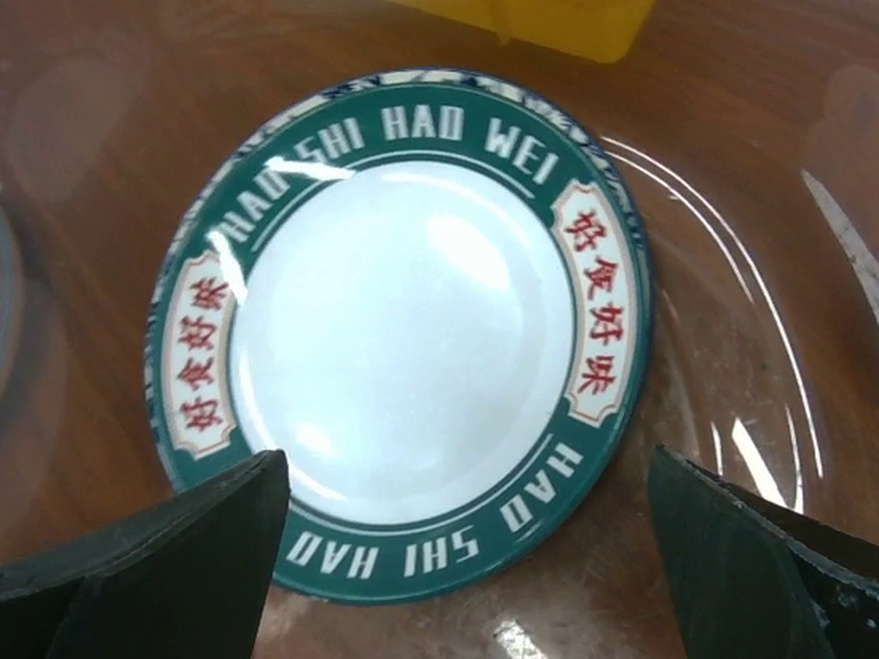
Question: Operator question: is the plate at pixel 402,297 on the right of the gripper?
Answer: Nope

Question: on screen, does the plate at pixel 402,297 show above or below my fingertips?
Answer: The plate at pixel 402,297 appears above the fingertips in the image.

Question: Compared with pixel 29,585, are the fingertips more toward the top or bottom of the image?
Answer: The fingertips are closer to the top edge than pixel 29,585.

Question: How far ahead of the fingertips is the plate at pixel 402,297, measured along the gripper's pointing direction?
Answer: Around 10.6cm to go.

